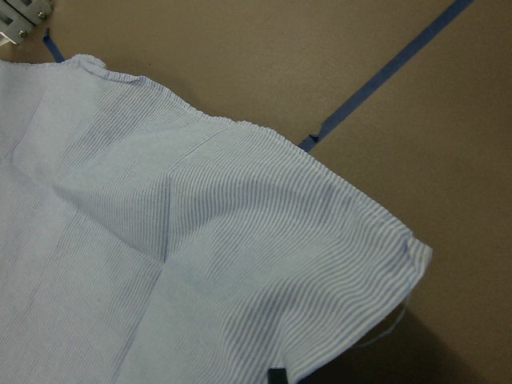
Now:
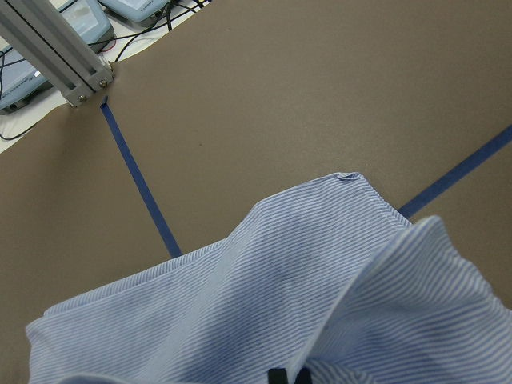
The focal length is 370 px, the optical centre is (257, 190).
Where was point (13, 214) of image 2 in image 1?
out of view
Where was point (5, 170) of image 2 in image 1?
out of view
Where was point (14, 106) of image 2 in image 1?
out of view
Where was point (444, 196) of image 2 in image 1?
[394, 80]
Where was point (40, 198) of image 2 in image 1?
out of view
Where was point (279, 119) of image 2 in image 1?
[227, 26]
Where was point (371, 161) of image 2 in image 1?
[321, 55]
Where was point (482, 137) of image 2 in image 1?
[431, 15]
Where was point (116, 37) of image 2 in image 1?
out of view
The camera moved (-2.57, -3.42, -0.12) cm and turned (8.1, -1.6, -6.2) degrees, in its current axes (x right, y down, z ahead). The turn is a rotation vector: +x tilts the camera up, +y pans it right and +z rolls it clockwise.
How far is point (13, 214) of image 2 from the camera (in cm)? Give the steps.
In image 1: out of view, so can't triangulate
Depth: about 42.7 cm
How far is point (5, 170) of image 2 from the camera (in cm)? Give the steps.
In image 1: out of view, so can't triangulate
Depth: about 47.6 cm
